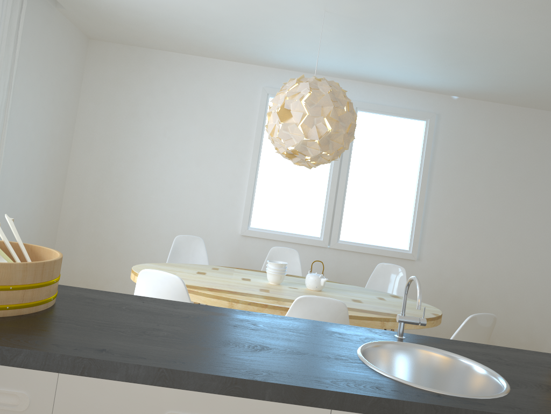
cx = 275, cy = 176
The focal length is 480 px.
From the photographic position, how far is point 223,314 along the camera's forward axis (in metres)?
1.56

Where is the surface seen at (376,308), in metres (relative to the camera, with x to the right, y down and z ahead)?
(0.67, 0.86, 3.13)

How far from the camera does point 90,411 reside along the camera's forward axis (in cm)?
103

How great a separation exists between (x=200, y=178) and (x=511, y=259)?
3446mm

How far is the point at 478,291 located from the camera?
16.7 feet

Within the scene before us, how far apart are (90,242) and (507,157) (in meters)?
4.54

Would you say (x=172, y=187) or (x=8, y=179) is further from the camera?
(x=172, y=187)

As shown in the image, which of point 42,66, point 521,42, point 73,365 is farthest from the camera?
point 42,66

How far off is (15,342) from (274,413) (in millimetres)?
596

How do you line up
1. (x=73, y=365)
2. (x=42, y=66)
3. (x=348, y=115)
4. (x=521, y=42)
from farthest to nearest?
(x=42, y=66) → (x=521, y=42) → (x=348, y=115) → (x=73, y=365)

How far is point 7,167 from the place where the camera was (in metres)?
3.79

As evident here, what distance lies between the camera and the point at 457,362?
4.77ft

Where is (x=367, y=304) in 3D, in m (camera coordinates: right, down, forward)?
(0.62, 0.85, 3.19)

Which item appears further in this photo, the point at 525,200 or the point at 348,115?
the point at 525,200

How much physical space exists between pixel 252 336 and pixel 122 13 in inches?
138

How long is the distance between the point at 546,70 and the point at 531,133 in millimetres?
1425

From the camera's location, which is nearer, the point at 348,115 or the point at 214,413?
the point at 214,413

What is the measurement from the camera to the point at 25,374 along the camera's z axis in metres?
1.03

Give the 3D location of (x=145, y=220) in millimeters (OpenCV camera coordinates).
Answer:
(-1361, 458, 4988)

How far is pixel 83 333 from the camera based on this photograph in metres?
1.18

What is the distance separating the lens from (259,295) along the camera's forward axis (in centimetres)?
297

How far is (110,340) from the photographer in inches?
45.6

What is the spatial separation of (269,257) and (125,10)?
8.09 ft
